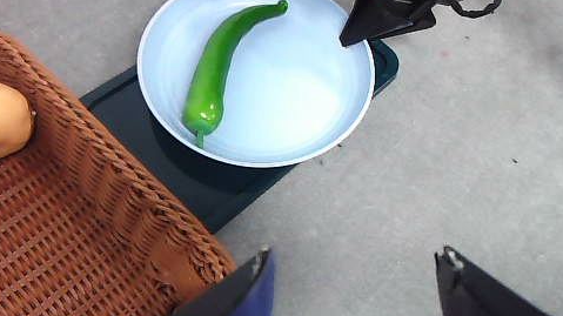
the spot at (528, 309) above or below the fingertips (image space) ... below
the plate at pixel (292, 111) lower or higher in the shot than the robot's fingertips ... higher
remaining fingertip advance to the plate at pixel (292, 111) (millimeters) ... 350
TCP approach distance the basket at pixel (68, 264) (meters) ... 0.21
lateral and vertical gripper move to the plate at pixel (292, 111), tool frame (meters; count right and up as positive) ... -0.06, -0.06
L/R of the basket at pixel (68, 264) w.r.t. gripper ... left
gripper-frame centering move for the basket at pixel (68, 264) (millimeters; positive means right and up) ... -202, -129
